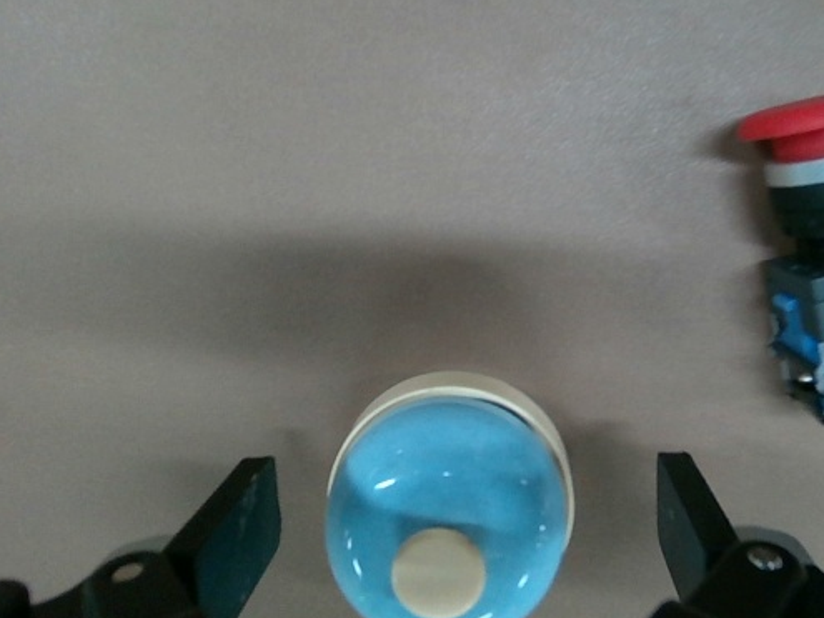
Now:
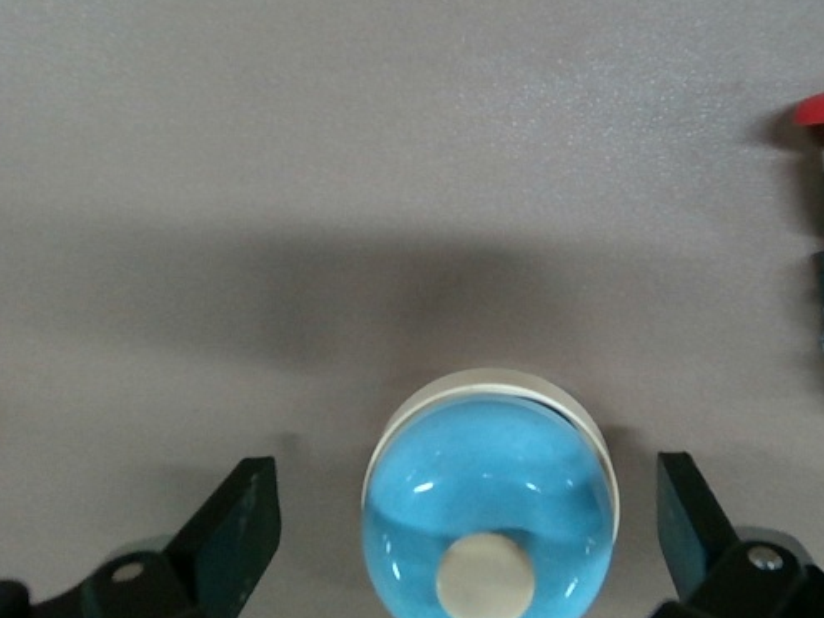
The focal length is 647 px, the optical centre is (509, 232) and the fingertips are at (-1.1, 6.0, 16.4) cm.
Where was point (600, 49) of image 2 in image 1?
[555, 66]
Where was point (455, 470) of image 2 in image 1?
[415, 468]
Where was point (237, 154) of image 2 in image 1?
[208, 166]
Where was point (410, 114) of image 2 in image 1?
[374, 129]
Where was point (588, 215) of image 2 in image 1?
[545, 225]
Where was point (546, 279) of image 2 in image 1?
[506, 285]
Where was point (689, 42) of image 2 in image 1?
[641, 60]
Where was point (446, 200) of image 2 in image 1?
[409, 211]
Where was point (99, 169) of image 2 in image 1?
[75, 181]
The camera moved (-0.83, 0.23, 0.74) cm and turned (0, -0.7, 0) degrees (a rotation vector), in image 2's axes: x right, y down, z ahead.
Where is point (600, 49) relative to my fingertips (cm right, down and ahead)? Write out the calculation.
In image 1: (555, 66)
Lens distortion: small
With the camera's turn undone = (555, 66) rotated by (0, 0.7, 0) degrees = (563, 66)
Disparity in x = 563 - 600 = -37 px
Pixels from centre = 563 - 509 = 54 px
Depth = (focal length * move right - pixels from centre * move ahead) / disparity = (647 * (-0.83) - 54 * 0.74) / (-37) = (-537.01 - 39.96) / (-37) = -576.97 / (-37) = 15.6 cm
Right of the camera = (x - centre x) * depth / focal length = (600 - 509) * 15.6 / 647 = 2.2 cm
Down from the camera = (y - centre y) * depth / focal length = (49 - 232) * 15.6 / 647 = -4.4 cm
Offset = (right, down, depth) - fingertips = (2.2, -4.4, 15.6) - (-1.1, 6.0, 16.4) = (3.3, -10.4, -0.8) cm
Would closing now pinch that exact spot? no
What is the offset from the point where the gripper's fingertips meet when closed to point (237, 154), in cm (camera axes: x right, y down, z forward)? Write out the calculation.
In image 1: (208, 166)
Lens distortion: small
With the camera's turn undone = (208, 166) rotated by (0, 0.7, 0) degrees = (218, 166)
Disparity in x = 218 - 237 = -19 px
Pixels from centre = 218 - 509 = -291 px
Depth = (focal length * move right - pixels from centre * move ahead) / disparity = (647 * (-0.83) - (-291) * 0.74) / (-19) = (-537.01 - (-215.34)) / (-19) = -321.67 / (-19) = 16.9 cm
Right of the camera = (x - centre x) * depth / focal length = (237 - 509) * 16.9 / 647 = -7.1 cm
Down from the camera = (y - centre y) * depth / focal length = (154 - 232) * 16.9 / 647 = -2.0 cm
Offset = (right, down, depth) - fingertips = (-7.1, -2.0, 16.9) - (-1.1, 6.0, 16.4) = (-6.0, -8.0, 0.5) cm
Would closing now pinch that exact spot? no
